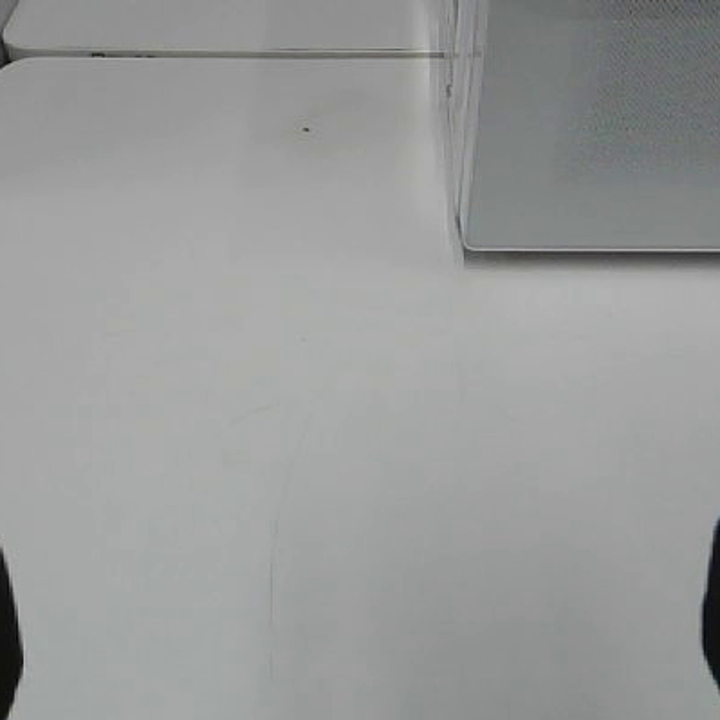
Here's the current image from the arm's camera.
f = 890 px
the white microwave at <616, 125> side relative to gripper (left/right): right
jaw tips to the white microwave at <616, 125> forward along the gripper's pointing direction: 37.5 centimeters
